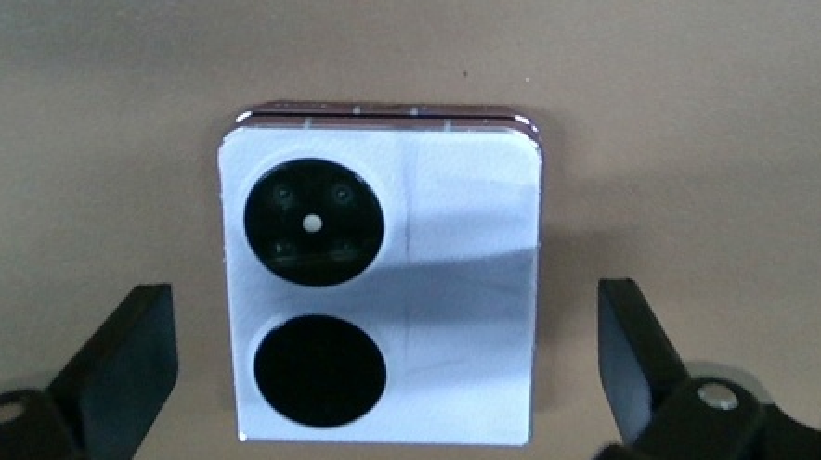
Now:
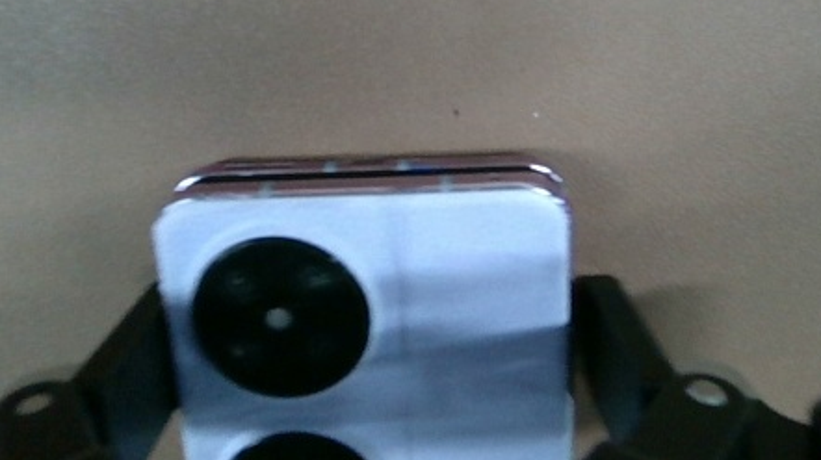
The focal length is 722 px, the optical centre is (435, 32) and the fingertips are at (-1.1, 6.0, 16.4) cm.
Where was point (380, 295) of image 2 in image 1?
[392, 209]
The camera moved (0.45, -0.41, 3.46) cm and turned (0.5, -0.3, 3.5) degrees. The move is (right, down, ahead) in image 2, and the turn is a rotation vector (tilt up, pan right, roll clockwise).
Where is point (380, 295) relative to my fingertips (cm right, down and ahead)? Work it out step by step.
In image 1: (392, 209)
Lens distortion: small
With the camera's turn undone = (392, 209) rotated by (-0.5, 0.3, -3.5) degrees = (407, 218)
Parallax in y = 218 - 295 = -77 px
Pixels from centre = 218 - 32 = 186 px
Depth = (focal length * move down - pixels from centre * move ahead) / parallax = (722 * (-0.41) - 186 * 3.46) / (-77) = (-296.02 - 643.56) / (-77) = -939.58 / (-77) = 12.2 cm
Right of the camera = (x - centre x) * depth / focal length = (380 - 435) * 12.2 / 722 = -0.9 cm
Down from the camera = (y - centre y) * depth / focal length = (295 - 32) * 12.2 / 722 = 4.4 cm
From the fingertips = (right, down, depth) - fingertips = (-0.9, 4.4, 12.2) - (-1.1, 6.0, 16.4) = (0.2, -1.6, -4.2) cm
Between the fingers? no
